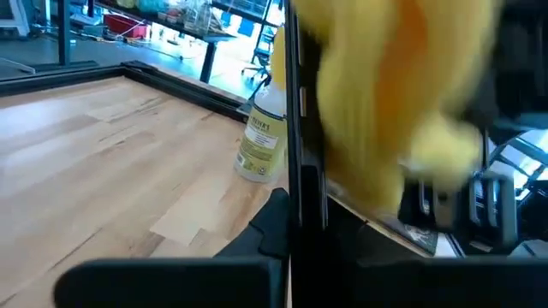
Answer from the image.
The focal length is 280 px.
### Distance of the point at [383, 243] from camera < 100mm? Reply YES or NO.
YES

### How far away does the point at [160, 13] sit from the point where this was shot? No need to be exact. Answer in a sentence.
Seen from the camera, the point at [160, 13] lies at a depth of 2017mm.

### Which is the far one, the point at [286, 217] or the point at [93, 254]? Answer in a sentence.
Of the point at [286, 217] and the point at [93, 254], the camera is farther from the point at [93, 254].

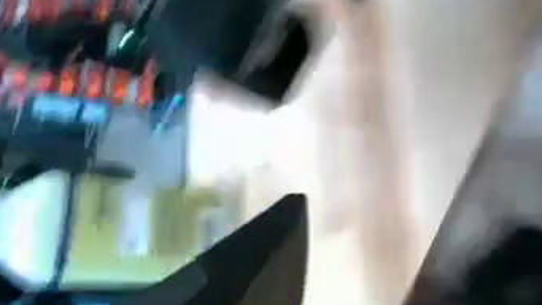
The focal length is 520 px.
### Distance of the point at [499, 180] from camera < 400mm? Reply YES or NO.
YES

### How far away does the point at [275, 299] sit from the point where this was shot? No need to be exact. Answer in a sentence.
Seen from the camera, the point at [275, 299] lies at a depth of 79mm.

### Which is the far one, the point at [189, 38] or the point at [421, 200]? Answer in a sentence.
Of the point at [189, 38] and the point at [421, 200], the camera is farther from the point at [421, 200].

